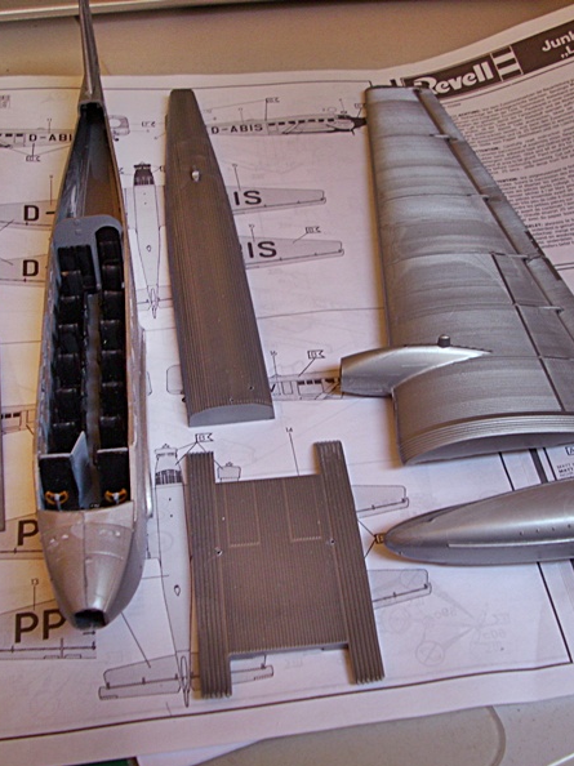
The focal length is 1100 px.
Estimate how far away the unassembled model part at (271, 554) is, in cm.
30.2
